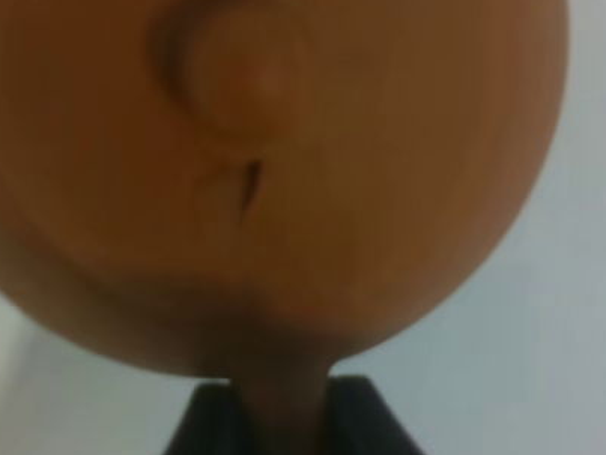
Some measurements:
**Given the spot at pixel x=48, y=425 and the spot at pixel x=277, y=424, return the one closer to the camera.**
the spot at pixel x=277, y=424

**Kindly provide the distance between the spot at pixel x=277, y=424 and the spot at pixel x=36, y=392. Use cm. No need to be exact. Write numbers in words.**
twenty-four centimetres

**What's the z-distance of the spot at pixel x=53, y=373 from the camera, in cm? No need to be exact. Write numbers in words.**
thirty-three centimetres

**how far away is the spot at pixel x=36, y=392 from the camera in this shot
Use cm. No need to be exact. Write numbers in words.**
thirty-three centimetres

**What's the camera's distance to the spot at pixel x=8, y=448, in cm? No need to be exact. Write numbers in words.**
thirty-four centimetres

